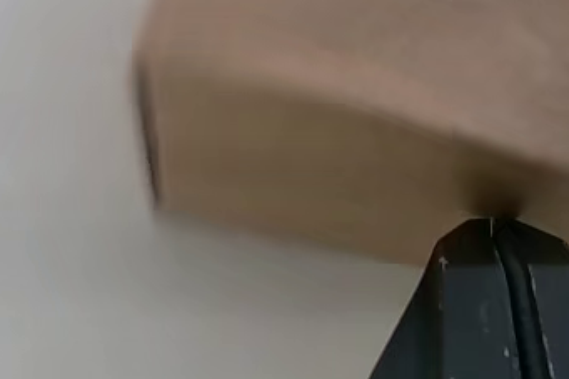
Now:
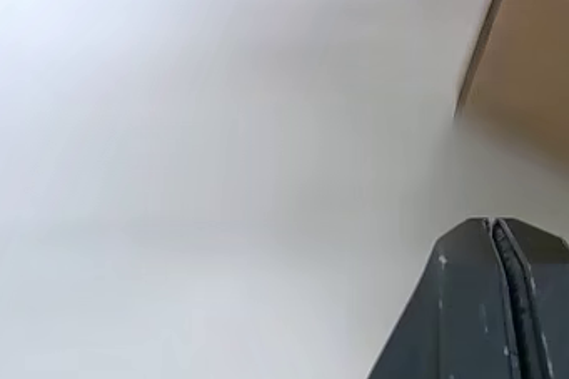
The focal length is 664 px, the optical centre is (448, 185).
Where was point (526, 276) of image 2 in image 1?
on the gripper
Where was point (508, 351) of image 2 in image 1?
on the gripper
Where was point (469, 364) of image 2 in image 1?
on the gripper
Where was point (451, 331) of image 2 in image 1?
on the gripper
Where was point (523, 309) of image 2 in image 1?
on the gripper
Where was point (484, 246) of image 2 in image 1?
on the gripper
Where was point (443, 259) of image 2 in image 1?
on the gripper
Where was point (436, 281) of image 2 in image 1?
on the gripper
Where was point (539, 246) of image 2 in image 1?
on the gripper
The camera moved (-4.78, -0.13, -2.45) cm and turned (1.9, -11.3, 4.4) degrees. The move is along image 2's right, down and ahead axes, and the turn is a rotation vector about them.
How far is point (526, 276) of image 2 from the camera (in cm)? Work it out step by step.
Match in image 1: it moves with the camera, so can't triangulate
Depth ~ 7.2 cm
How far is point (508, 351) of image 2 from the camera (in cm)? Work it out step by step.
Match in image 1: it moves with the camera, so can't triangulate
Depth ~ 6.4 cm
